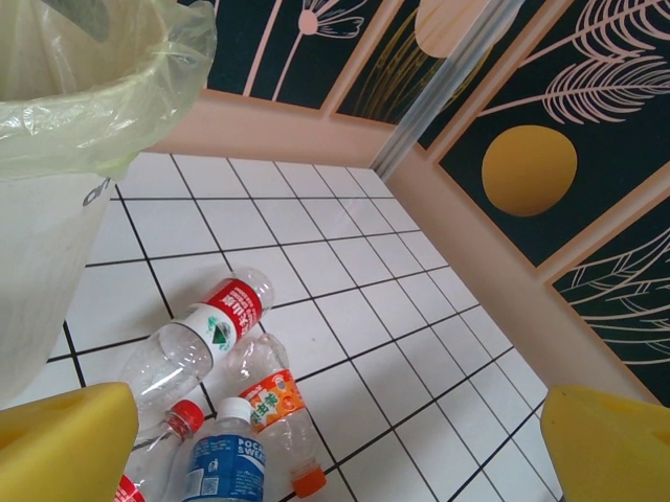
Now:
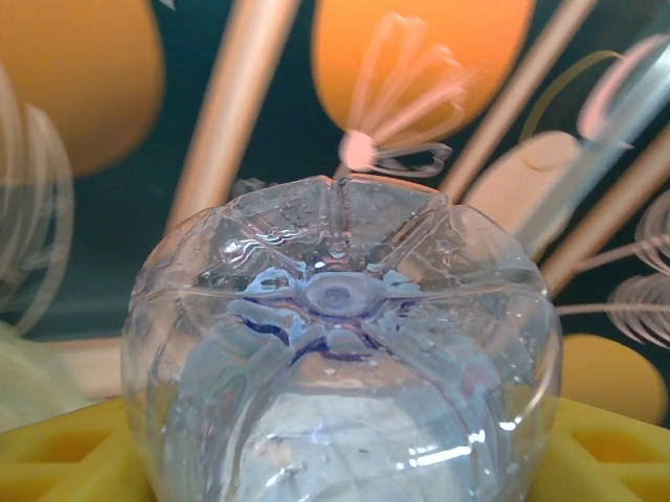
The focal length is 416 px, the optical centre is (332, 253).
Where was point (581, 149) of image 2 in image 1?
out of view
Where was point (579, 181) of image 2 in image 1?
out of view
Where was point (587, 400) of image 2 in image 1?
[517, 182]
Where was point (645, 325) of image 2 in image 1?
[569, 108]
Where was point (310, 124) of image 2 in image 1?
out of view
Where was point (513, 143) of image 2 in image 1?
out of view
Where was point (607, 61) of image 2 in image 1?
out of view
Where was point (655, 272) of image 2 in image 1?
[588, 59]
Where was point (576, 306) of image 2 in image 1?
[516, 102]
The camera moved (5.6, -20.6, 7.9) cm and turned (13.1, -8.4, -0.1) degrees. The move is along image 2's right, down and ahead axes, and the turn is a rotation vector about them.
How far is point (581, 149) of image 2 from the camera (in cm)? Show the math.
Match in image 1: out of view, so can't triangulate
Depth by eye ≈ 68.8 cm
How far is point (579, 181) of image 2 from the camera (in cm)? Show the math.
Match in image 1: out of view, so can't triangulate
Depth by eye ≈ 70.8 cm
